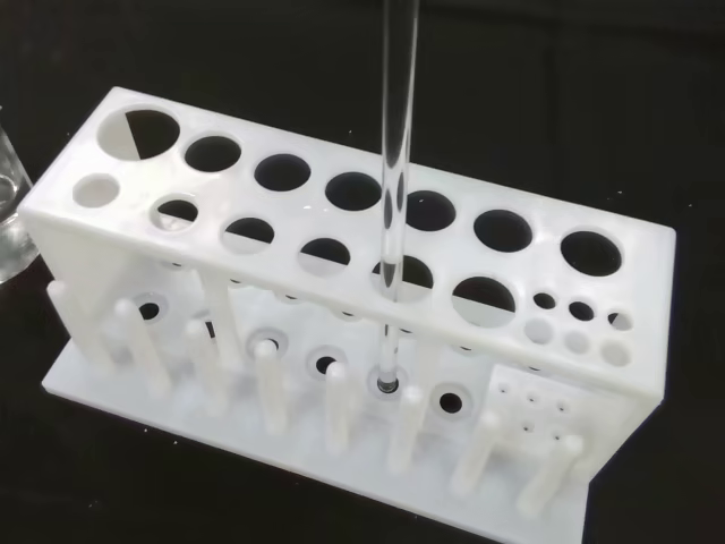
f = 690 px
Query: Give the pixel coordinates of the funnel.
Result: funnel not visible
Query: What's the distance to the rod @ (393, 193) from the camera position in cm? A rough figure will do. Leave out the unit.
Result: 21
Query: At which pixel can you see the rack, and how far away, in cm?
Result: (340, 307), 23cm
